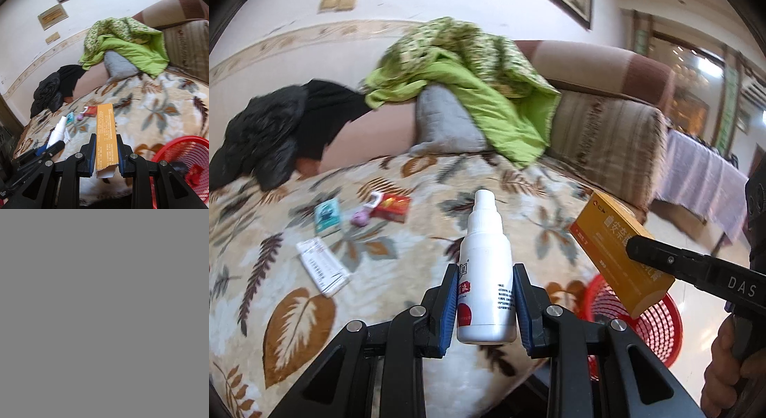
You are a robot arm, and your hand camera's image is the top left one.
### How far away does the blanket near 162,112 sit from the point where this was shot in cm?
~29.9 cm

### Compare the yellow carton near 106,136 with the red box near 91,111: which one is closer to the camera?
the yellow carton

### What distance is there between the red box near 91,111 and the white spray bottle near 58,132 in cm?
~31.4 cm

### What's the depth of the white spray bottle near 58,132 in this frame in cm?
~17.9 cm

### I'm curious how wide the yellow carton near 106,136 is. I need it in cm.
~2.2 cm

